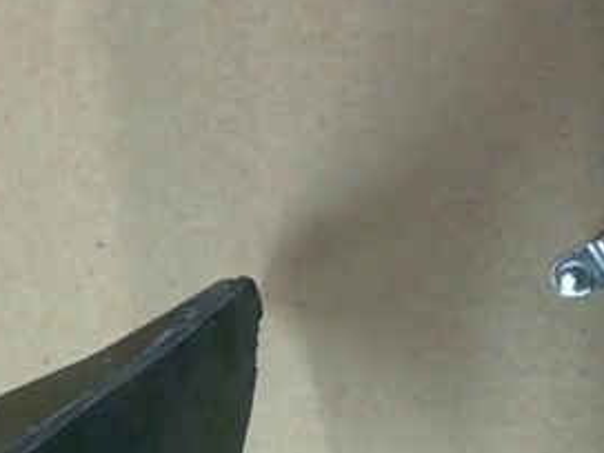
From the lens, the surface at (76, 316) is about 192 mm away.
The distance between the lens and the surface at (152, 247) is 181 mm.
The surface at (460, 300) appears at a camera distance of 162 mm.
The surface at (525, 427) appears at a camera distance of 163 mm.
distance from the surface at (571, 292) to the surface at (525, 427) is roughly 27 mm
